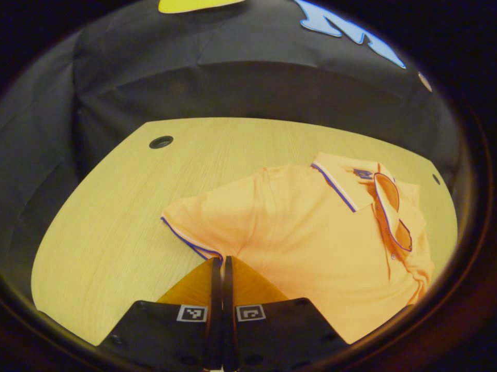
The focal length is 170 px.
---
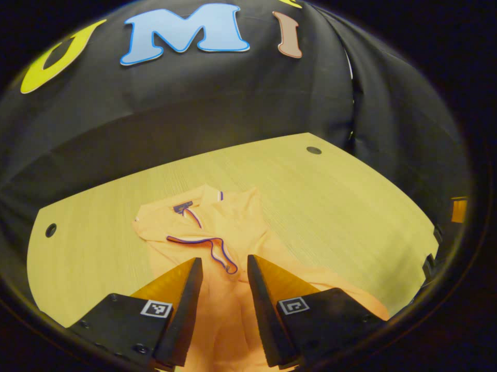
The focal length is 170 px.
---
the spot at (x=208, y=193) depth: 13.2 in.
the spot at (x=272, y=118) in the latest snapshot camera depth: 19.9 in.
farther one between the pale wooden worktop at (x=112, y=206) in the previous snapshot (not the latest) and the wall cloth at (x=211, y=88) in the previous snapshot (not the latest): The wall cloth.
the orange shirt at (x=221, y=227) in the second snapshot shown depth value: 10.5 in.
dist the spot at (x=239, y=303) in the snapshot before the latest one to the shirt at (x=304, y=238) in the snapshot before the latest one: 4.4 in.
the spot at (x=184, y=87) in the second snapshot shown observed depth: 13.2 in.
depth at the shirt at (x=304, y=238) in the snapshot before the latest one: 6.4 in.
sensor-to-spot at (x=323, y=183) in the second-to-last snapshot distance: 8.8 in.
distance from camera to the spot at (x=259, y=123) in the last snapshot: 19.7 in.
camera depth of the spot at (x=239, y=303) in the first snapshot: 2.9 in.
